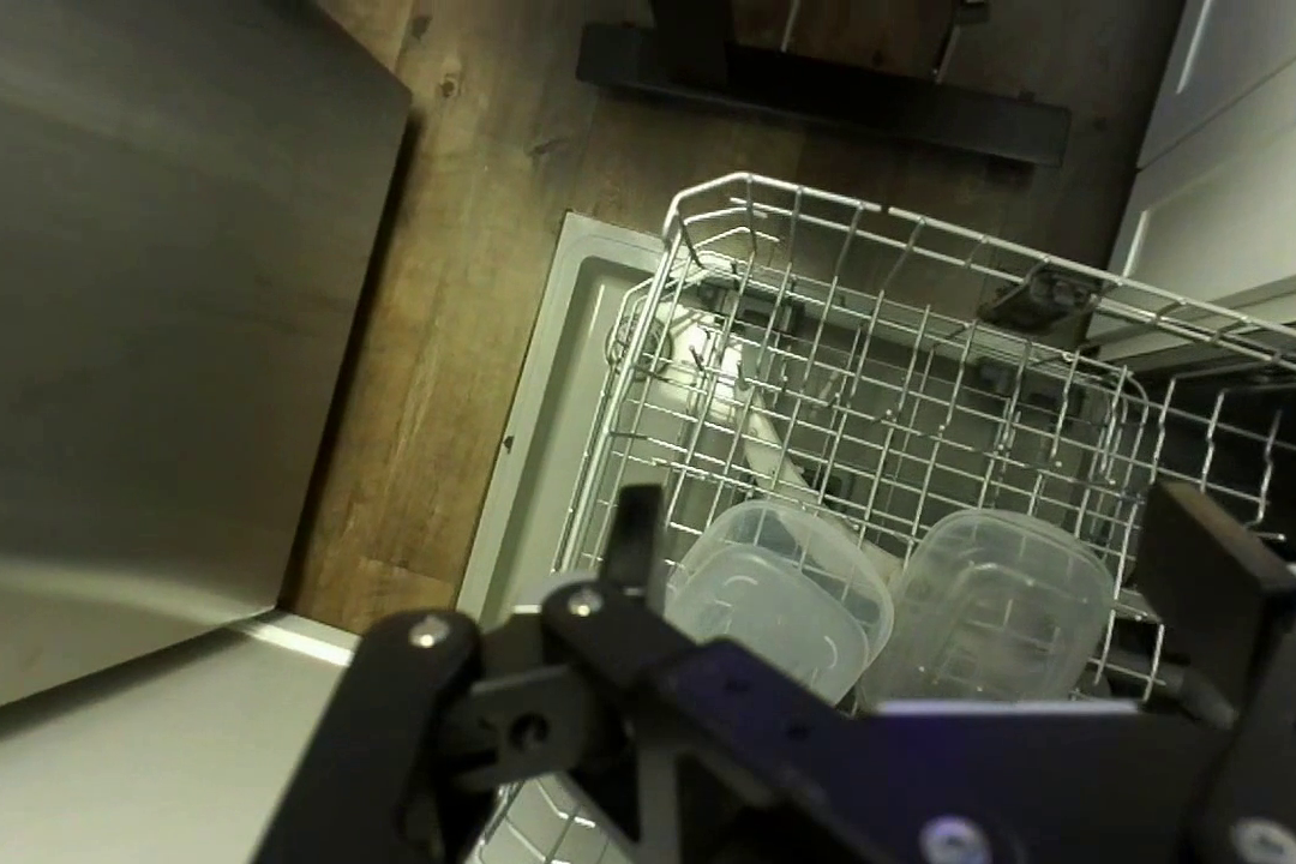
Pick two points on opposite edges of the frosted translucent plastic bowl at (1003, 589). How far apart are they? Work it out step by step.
Real size ≈ 15.4 cm
Opposite edges: (897, 607), (1111, 602)
Apparent size = √((1111 − 897)² + (607 − 602)²) = 214 px
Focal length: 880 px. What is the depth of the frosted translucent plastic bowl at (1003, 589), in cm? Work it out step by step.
Distance = focal length × real size / apparent size = 880 × 15.4 / 214 = 63.3 cm
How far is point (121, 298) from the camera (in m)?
0.823
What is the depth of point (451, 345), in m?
1.296
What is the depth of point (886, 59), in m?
1.296
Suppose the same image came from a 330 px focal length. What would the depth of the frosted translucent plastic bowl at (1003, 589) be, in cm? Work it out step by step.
Distance = focal length × real size / apparent size = 330 × 15.4 / 214 = 23.7 cm
